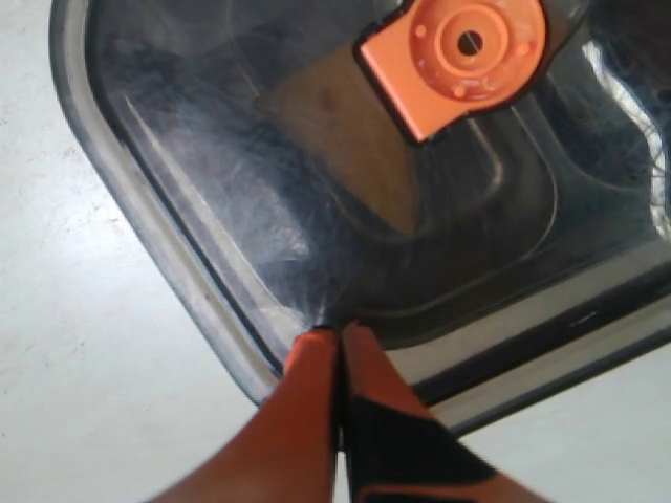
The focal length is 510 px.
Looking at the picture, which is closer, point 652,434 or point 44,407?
point 652,434

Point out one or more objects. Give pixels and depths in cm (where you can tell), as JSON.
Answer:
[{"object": "cheese", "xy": [346, 148]}, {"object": "orange valve", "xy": [468, 51], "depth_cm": 10.6}]

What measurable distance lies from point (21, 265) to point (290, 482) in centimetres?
23.5

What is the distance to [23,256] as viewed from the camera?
0.25 meters

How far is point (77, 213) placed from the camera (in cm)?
23.4

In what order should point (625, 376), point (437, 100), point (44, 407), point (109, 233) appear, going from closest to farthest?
point (437, 100) < point (625, 376) < point (109, 233) < point (44, 407)

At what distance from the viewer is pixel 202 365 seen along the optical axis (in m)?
0.24

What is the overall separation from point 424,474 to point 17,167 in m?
0.24

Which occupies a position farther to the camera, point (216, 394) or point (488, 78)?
point (216, 394)

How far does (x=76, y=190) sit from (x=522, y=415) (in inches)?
8.46

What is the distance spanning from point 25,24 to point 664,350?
0.28m

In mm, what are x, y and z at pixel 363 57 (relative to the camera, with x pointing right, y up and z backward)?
(6, 35, -106)

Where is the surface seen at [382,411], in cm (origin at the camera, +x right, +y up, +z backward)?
(0.7, -2.8, -8.0)

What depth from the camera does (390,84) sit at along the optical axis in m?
0.10

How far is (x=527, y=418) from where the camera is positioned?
8.48 inches

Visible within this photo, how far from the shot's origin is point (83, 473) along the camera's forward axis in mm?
275

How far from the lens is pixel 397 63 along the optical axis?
104 millimetres

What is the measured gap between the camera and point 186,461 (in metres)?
0.26
